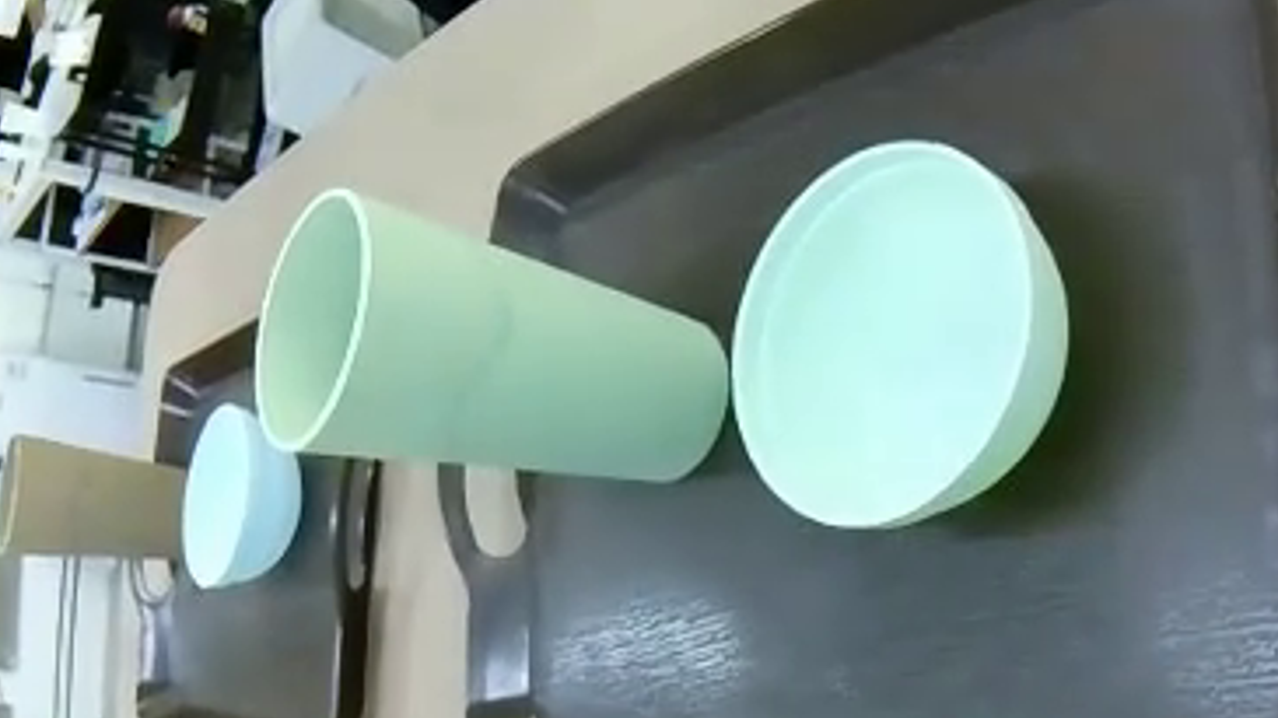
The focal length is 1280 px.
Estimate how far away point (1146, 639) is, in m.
0.35
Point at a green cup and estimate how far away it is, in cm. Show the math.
Pixel: (488, 366)
Edges: (485, 465), (502, 249)
Size in pixels = √((502 - 485)² + (465 - 249)²) = 217 px
Actual size ≈ 7.4 cm
Depth = focal length · actual size / size in pixels = 1280 · 7.4 / 217 = 43.6 cm
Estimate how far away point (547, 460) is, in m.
0.45
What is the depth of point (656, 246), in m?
0.53
